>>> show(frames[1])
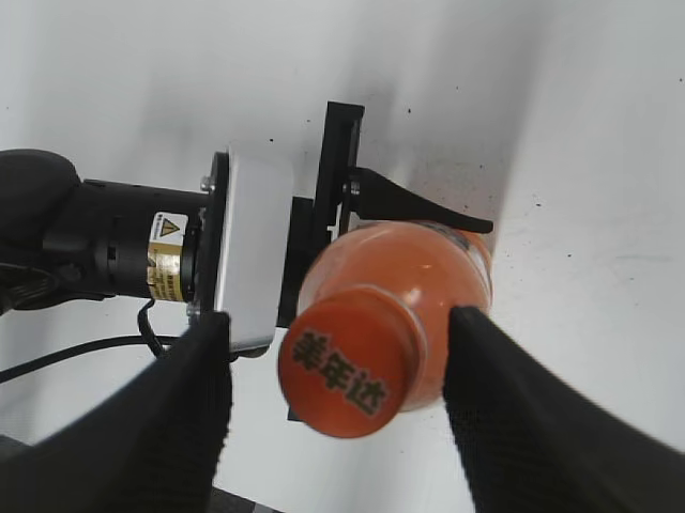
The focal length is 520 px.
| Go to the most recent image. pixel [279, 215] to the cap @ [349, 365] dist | 8cm |
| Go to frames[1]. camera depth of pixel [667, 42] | 29cm |
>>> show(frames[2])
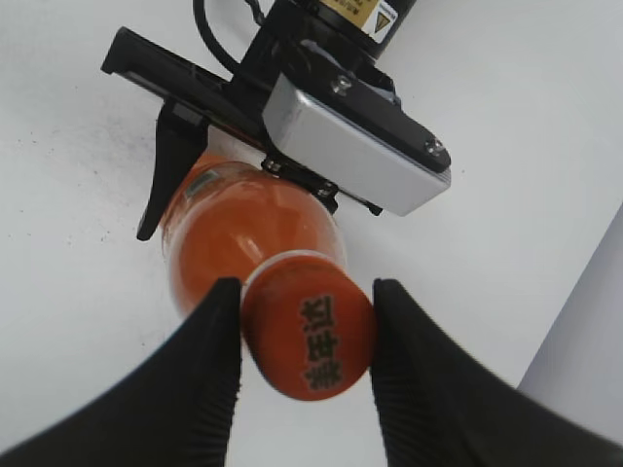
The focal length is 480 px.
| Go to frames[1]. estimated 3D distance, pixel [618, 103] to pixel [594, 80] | 2cm |
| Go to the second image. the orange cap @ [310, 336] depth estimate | 10cm |
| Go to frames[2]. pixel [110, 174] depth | 31cm |
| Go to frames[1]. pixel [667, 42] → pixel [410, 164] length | 16cm |
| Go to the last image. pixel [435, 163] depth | 17cm |
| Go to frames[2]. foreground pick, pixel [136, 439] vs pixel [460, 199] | Pixel [136, 439] |
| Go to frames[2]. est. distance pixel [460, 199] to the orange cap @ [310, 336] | 32cm |
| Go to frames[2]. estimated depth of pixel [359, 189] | 17cm |
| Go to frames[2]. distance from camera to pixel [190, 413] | 7cm |
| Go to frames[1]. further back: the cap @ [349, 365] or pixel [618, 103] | Pixel [618, 103] |
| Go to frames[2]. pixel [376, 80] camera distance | 21cm |
